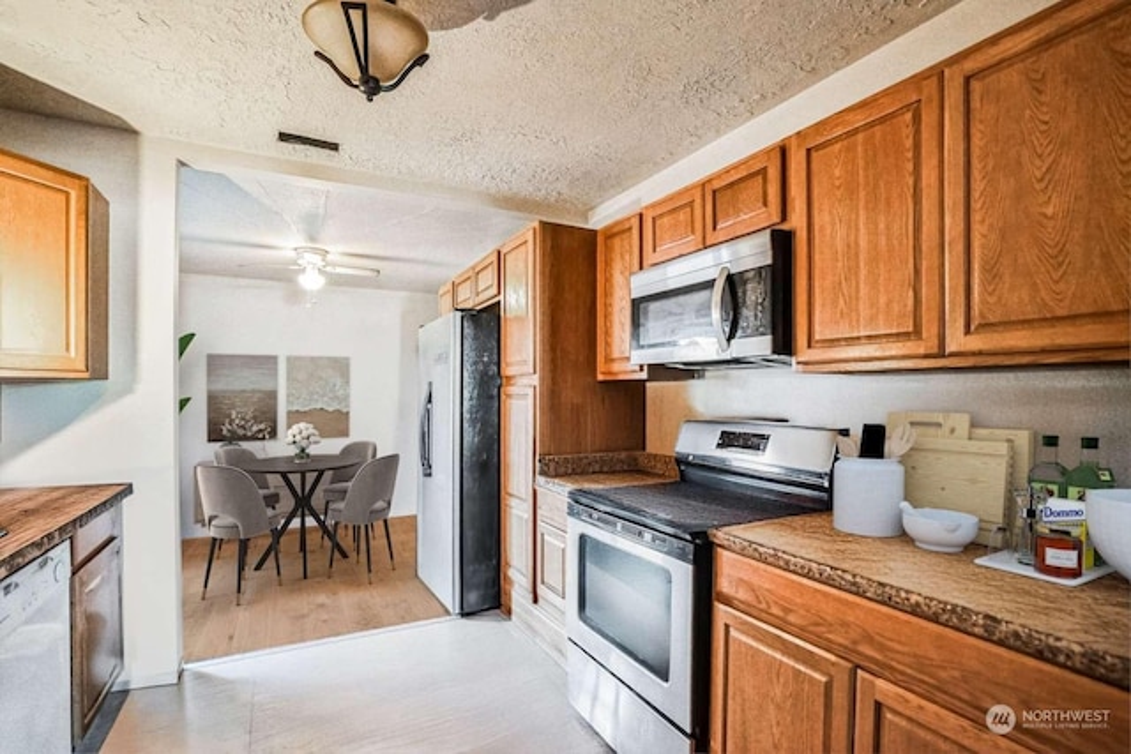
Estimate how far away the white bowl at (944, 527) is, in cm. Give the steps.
Edges: (901, 519), (977, 534)
Real size ≈ 19.7 cm
Size in the image = √((977 − 901)² + (534 − 519)²) = 77 px
Focal length ≈ 540 px
Depth = focal length × real size ÷ size in the image = 540 × 19.7 ÷ 77 = 138.2 cm
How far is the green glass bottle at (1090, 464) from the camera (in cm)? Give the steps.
Edges: (1083, 436), (1083, 499)
Real size ≈ 14.9 cm
Size in the image = 499 − 436 = 63 px
Depth = focal length × real size ÷ size in the image = 540 × 14.9 ÷ 63 = 127.7 cm
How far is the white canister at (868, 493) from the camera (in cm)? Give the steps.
Edges: (868, 458), (868, 537)
Real size ≈ 22.5 cm
Size in the image = 537 − 458 = 79 px
Depth = focal length × real size ÷ size in the image = 540 × 22.5 ÷ 79 = 153.8 cm
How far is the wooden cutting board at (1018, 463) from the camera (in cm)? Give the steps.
Edges: (971, 434), (1035, 434)
Real size ≈ 17.5 cm
Size in the image = 1035 − 971 = 64 px
Depth = focal length × real size ÷ size in the image = 540 × 17.5 ÷ 64 = 147.7 cm
